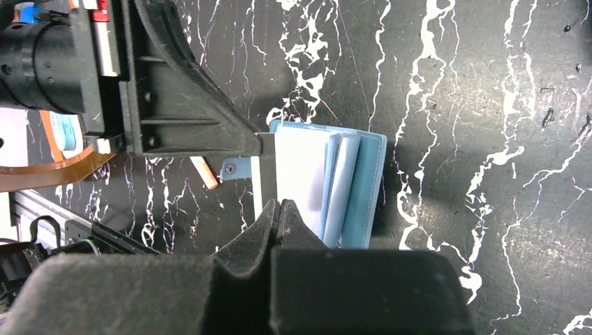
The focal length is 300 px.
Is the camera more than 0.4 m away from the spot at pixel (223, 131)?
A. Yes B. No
B
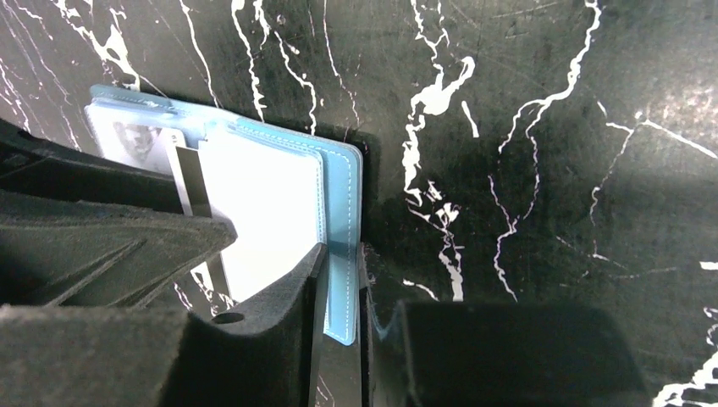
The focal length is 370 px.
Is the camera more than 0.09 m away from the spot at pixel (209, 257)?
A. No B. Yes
B
